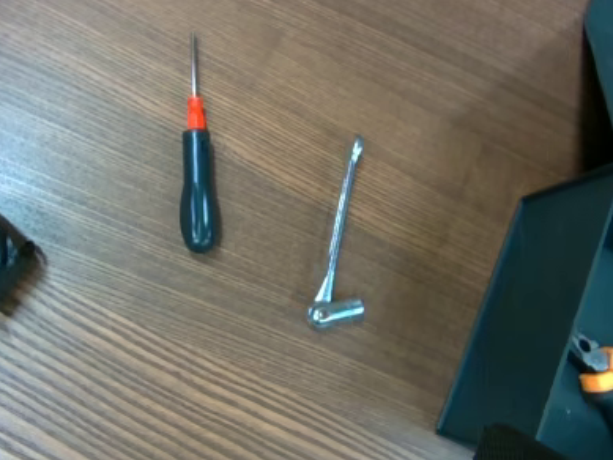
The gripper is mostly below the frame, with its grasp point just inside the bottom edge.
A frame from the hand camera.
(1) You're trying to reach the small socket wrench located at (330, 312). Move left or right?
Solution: right
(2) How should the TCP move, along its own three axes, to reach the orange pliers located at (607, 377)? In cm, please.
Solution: right 24.7; down 14.4; forward 20.1
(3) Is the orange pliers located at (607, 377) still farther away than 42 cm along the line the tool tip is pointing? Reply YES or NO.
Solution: NO
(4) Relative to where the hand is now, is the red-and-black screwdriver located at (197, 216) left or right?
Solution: left
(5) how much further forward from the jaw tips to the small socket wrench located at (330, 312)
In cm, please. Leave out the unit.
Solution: 20.3
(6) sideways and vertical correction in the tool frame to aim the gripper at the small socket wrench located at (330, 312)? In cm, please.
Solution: right 5.7; down 9.5
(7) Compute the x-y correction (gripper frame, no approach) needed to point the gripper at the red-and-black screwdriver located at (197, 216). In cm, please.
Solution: left 2.4; down 3.6
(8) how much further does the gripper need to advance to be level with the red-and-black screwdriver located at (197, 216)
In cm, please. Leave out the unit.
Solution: 21.6
